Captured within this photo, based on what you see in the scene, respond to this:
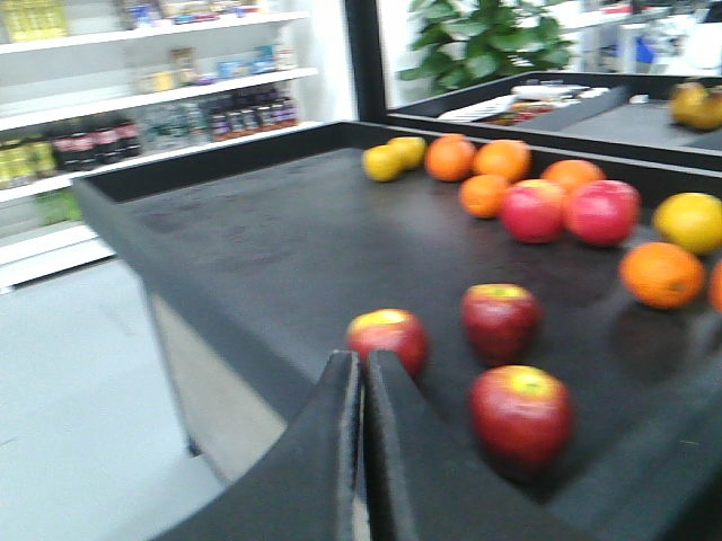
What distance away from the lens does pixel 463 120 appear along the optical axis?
160.7 centimetres

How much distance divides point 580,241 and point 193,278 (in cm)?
55.6

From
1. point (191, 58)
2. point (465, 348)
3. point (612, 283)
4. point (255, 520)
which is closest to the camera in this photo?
point (255, 520)

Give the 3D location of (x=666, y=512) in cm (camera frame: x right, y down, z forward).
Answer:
(17.8, 14.9, 32.4)

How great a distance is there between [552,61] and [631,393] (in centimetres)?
270.1

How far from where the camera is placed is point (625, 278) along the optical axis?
25.79 inches

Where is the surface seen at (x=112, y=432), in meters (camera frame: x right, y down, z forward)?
(-0.701, 0.510, 1.610)

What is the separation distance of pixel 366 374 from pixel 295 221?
0.942m

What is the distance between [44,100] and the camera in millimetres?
2830

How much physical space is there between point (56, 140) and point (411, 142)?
7.153 ft

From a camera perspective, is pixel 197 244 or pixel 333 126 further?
pixel 333 126

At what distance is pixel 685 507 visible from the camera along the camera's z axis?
1.076 ft

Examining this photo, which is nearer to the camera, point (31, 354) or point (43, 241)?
point (31, 354)

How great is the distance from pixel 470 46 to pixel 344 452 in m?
3.054

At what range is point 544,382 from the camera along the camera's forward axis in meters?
0.423

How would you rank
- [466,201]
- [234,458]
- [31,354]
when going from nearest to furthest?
[466,201] < [234,458] < [31,354]

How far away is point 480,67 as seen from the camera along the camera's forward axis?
109.04 inches

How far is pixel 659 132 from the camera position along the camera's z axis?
134.7cm

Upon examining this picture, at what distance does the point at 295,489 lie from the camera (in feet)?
0.224

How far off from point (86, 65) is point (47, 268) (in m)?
1.066

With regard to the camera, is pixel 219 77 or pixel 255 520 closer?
pixel 255 520

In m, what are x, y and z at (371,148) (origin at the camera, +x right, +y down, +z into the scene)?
(0.037, -0.283, 1.488)

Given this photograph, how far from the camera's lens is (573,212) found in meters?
0.788
